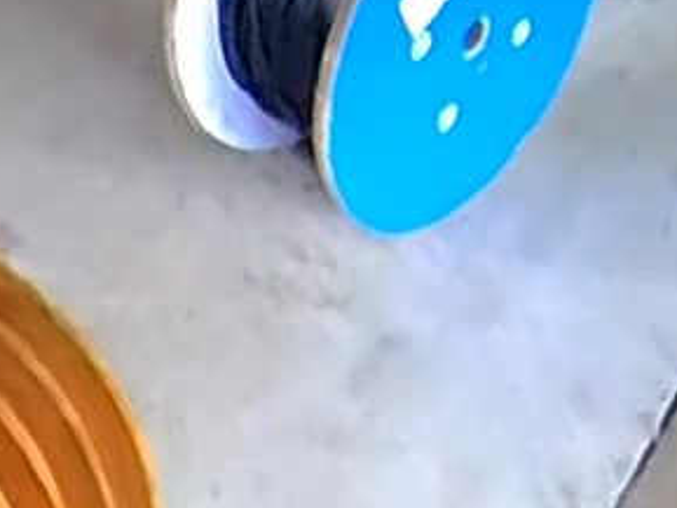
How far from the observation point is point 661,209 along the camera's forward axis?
1620 millimetres

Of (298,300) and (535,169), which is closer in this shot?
(298,300)

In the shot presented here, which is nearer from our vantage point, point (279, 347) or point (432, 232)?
point (279, 347)

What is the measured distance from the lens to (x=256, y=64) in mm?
1445

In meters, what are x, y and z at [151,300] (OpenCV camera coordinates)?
(-0.177, 0.044, 1.447)

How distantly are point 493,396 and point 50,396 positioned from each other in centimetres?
76.9

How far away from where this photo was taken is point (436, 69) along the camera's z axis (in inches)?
57.29

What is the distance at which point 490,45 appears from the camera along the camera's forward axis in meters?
1.488

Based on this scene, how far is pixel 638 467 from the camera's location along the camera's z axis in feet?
4.338

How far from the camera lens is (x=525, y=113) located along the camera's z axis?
1582mm

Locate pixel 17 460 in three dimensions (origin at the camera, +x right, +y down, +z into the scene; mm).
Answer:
(-131, 84, 628)

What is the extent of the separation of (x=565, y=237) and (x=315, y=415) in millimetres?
399

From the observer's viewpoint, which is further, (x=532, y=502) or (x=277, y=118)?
(x=277, y=118)

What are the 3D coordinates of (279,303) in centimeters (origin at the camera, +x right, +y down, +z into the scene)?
(-5.5, 4.6, 143.5)

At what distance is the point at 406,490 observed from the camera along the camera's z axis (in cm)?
126.3

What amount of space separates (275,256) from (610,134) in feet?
1.397

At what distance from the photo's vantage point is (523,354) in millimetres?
1421

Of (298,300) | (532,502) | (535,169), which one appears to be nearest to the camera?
(532,502)

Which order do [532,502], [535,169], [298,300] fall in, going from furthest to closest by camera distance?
[535,169]
[298,300]
[532,502]

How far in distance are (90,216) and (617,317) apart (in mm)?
536

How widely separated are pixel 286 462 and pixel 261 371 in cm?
10.8

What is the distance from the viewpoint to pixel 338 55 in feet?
4.378

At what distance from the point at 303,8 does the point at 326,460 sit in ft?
1.353
